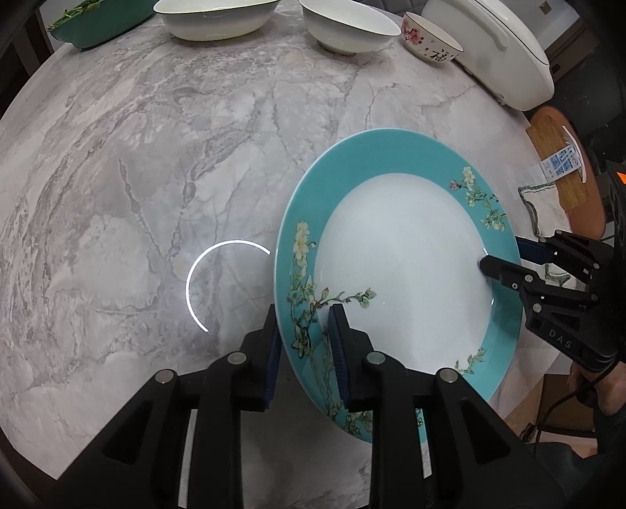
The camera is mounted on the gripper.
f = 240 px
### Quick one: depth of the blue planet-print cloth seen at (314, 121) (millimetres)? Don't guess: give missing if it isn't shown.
missing

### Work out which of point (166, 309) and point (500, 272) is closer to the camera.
Point (166, 309).

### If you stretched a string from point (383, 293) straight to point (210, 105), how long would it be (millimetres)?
207mm.

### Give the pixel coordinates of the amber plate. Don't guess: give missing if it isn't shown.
missing

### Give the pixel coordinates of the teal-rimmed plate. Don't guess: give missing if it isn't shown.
(400, 275)

